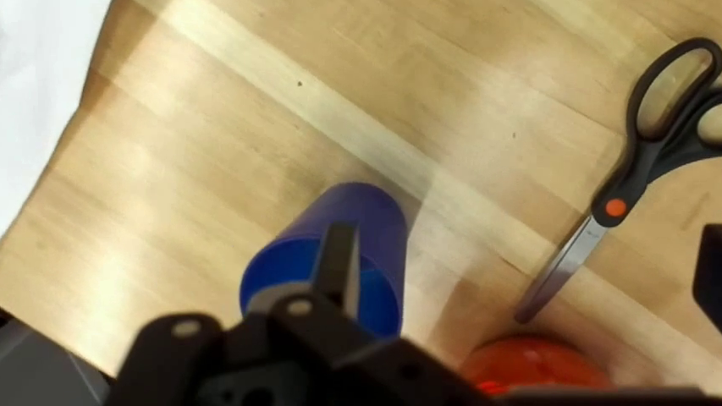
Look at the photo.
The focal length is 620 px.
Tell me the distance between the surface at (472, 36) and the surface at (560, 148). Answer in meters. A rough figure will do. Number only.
0.08

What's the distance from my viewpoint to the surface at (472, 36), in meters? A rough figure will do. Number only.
0.34

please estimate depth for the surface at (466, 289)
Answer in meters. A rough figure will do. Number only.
0.40

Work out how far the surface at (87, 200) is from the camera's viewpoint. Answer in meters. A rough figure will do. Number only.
0.43

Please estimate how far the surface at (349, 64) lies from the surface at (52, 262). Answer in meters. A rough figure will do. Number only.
0.26

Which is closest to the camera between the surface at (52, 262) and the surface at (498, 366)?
surface at (498, 366)

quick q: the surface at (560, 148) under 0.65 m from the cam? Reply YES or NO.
YES

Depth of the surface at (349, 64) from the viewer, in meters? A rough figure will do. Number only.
0.36

